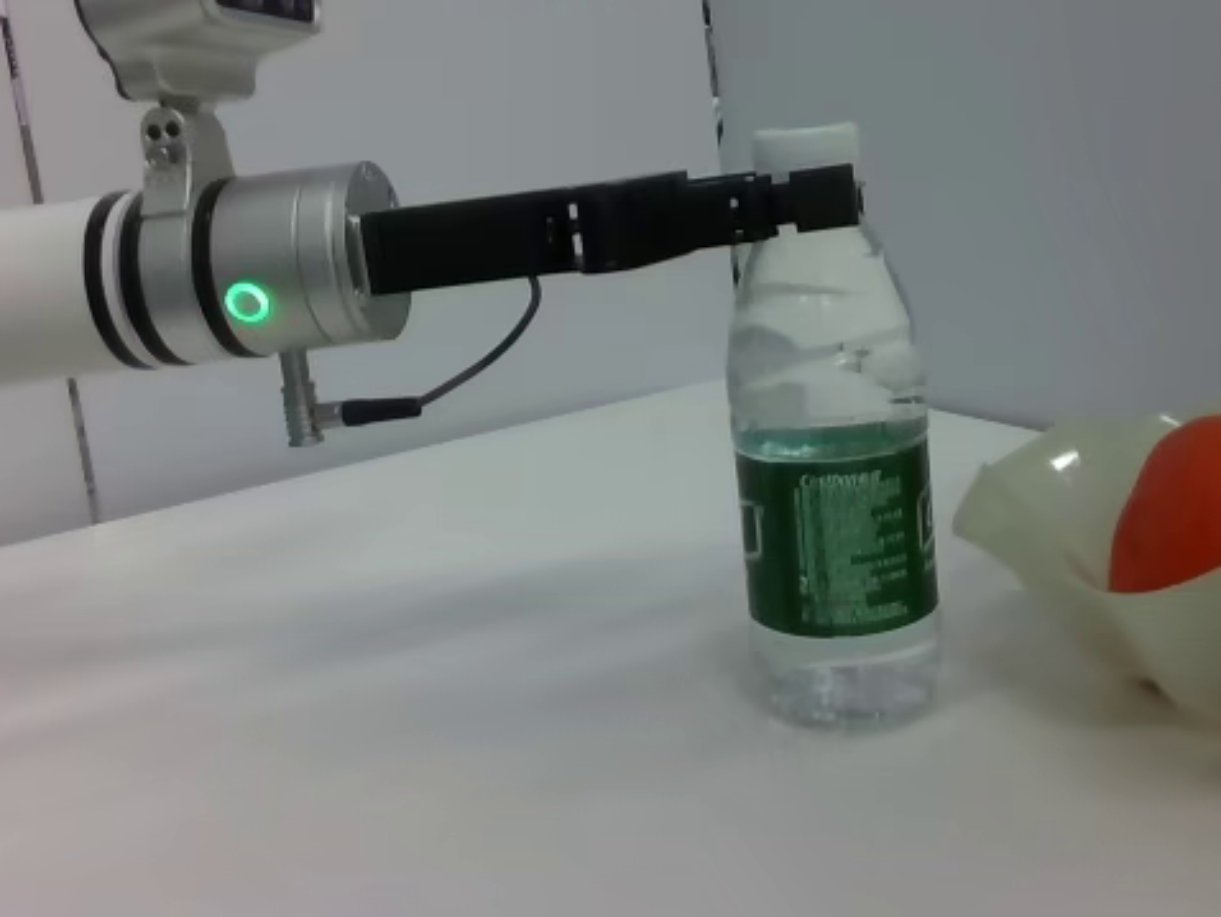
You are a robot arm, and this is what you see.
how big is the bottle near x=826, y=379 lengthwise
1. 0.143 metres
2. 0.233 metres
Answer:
1.
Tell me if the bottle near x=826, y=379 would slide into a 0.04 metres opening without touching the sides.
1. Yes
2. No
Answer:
2.
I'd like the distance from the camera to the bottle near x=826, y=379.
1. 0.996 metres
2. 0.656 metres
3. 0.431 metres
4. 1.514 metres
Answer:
3.
